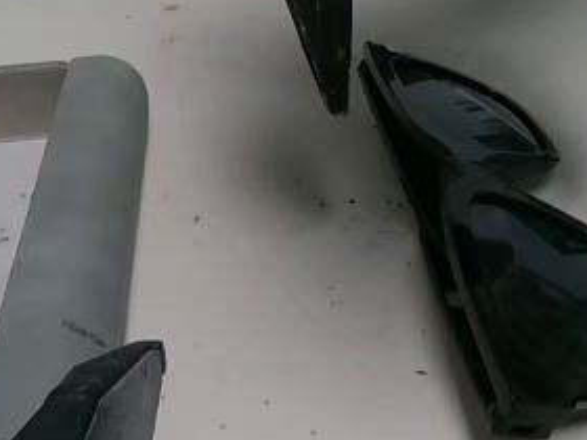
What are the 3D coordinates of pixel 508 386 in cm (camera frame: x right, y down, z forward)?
(4.2, 3.3, 16.0)

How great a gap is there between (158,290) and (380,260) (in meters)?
0.058

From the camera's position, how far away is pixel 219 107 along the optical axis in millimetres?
282

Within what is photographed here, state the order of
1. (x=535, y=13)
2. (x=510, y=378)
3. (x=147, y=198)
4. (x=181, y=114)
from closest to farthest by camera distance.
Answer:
(x=510, y=378)
(x=147, y=198)
(x=181, y=114)
(x=535, y=13)

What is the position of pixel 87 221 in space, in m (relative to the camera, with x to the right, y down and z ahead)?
(-0.049, 0.001, 0.198)

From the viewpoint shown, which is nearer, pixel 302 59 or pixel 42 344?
pixel 42 344

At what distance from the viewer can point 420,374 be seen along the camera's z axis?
0.182 metres

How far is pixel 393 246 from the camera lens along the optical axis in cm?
21.8

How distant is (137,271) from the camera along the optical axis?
21.8cm

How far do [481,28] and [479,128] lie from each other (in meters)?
0.095

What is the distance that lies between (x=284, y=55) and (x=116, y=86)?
80mm

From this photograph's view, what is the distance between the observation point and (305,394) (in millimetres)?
180

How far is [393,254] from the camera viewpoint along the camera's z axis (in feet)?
0.709

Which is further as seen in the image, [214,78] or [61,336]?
[214,78]

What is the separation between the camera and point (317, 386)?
0.597 ft

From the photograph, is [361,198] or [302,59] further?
[302,59]

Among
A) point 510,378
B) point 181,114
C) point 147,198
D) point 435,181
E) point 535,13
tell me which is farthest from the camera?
point 535,13

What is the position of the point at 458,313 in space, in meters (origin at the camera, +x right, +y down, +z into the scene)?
(0.038, 0.022, 0.187)

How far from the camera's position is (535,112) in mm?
265

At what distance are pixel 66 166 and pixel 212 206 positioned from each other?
4.4 centimetres

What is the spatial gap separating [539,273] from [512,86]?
0.114 meters

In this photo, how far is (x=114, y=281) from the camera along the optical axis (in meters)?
0.192

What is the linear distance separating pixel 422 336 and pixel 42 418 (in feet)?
0.372
